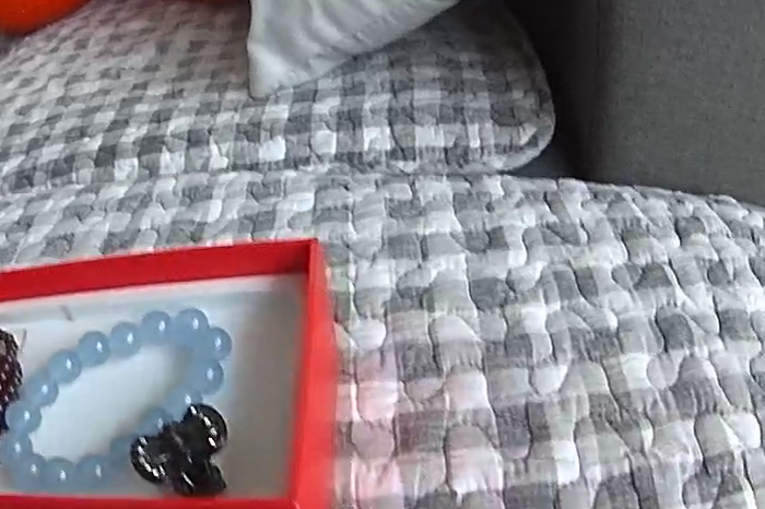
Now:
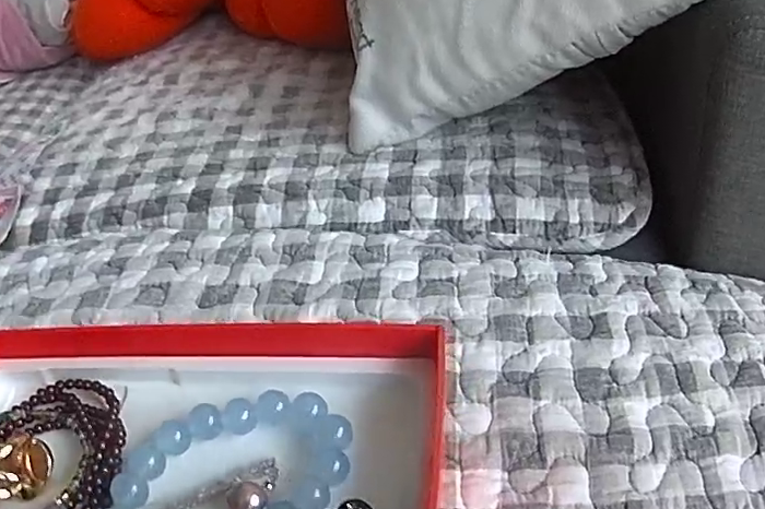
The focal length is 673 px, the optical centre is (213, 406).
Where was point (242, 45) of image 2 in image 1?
[151, 6]
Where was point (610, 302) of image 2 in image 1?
[506, 215]
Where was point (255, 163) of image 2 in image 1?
[159, 115]
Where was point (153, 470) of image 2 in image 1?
[46, 397]
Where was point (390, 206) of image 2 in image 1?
[290, 145]
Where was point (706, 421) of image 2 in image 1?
[608, 322]
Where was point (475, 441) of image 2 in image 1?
[370, 355]
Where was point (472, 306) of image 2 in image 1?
[367, 229]
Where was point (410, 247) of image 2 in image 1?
[307, 180]
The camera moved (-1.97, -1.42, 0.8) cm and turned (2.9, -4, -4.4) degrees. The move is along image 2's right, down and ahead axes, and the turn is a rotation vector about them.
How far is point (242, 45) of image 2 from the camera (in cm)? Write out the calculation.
Match in image 1: (151, 6)
Lens distortion: too large to triangulate
Depth: about 61.6 cm
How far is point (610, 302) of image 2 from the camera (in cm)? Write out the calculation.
Match in image 1: (506, 215)
Lens distortion: too large to triangulate
Depth: about 25.4 cm
